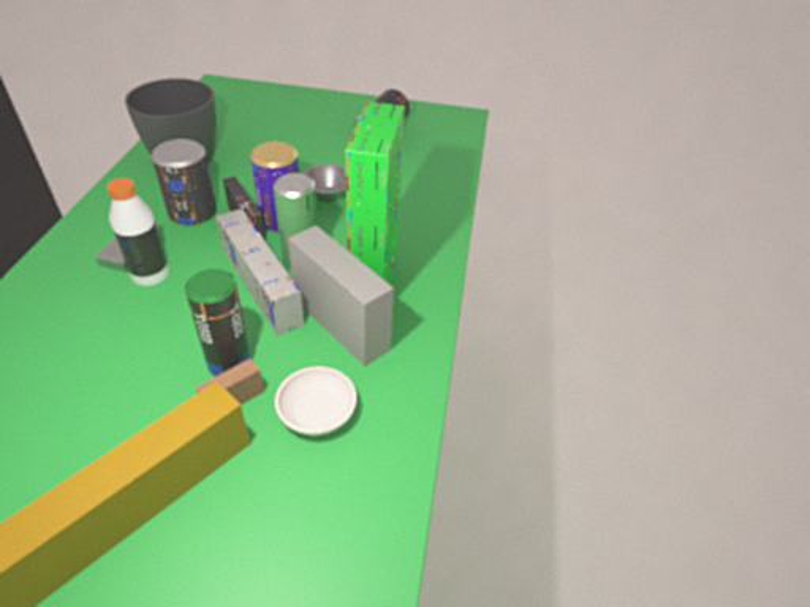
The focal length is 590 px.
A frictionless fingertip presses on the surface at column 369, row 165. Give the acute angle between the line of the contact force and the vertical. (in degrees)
90 deg.

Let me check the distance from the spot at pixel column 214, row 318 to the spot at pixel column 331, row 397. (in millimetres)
161 mm.

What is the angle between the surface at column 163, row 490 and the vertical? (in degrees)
0 deg.

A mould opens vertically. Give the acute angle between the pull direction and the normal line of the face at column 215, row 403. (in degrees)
0 deg.

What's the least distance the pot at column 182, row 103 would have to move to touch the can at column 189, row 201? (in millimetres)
69 mm.

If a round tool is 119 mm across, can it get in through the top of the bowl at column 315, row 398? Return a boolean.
False

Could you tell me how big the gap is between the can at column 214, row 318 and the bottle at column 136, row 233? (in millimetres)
161 mm.

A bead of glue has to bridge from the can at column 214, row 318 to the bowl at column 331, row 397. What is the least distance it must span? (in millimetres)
59 mm.

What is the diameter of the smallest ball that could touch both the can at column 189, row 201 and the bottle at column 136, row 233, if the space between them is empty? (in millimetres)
82 mm.

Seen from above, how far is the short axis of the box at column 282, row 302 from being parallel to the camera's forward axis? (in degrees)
58 deg.

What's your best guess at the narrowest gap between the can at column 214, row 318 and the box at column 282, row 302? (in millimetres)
42 mm.

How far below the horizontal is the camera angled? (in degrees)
45 deg.

